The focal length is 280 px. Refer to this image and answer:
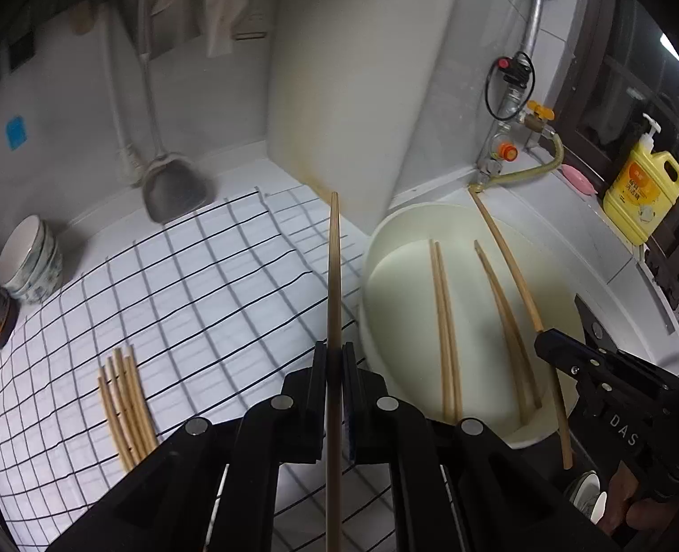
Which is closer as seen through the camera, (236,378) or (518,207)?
(236,378)

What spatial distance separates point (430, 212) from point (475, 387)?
0.694 feet

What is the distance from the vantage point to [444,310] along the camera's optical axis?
0.291 metres

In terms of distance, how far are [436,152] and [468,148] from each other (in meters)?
0.129

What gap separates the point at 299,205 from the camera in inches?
15.05

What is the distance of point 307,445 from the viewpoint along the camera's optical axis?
0.065 m

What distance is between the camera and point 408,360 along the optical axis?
0.823ft

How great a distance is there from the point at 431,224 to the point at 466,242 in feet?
0.224

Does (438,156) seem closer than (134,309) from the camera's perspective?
No

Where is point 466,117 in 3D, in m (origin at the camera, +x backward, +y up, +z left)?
(-0.350, 0.253, -0.204)

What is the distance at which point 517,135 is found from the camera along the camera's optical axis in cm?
40.4

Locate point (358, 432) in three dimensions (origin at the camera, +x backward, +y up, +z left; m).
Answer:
(-0.070, -0.046, -0.006)

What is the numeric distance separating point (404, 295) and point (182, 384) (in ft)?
0.833

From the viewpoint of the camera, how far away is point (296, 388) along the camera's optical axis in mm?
89

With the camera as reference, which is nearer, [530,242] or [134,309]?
[134,309]

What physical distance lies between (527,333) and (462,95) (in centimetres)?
33.5

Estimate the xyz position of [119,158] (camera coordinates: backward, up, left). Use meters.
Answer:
(-0.282, 0.177, 0.326)

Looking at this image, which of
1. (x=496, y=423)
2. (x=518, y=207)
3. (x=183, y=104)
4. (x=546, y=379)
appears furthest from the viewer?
(x=518, y=207)

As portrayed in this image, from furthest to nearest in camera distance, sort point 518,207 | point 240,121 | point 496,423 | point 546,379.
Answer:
point 518,207, point 240,121, point 546,379, point 496,423

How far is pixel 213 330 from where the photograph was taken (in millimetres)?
265

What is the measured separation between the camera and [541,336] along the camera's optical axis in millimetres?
147

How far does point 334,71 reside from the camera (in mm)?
272

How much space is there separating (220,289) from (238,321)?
0.047 metres
